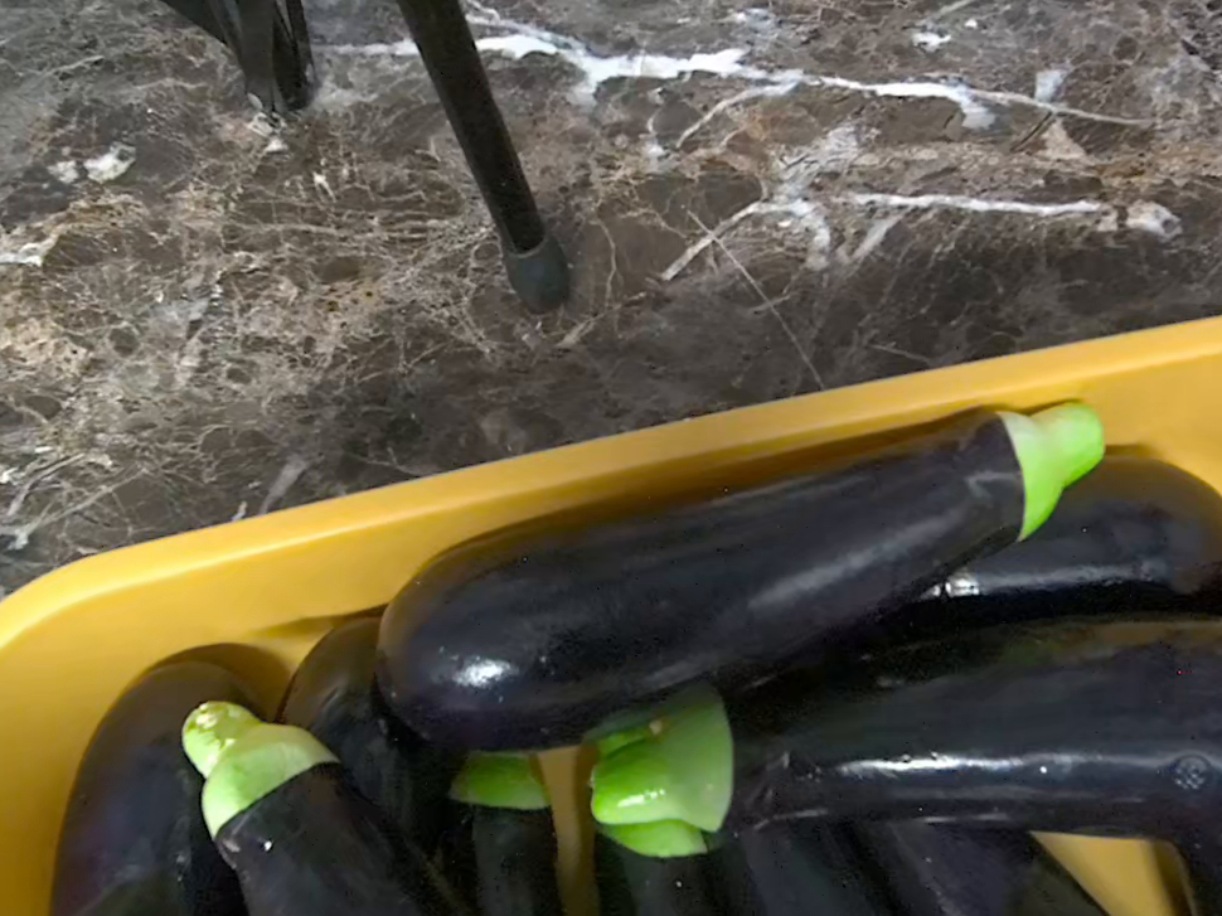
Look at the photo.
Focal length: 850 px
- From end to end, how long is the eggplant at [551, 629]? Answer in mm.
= 143
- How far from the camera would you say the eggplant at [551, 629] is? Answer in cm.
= 17.1
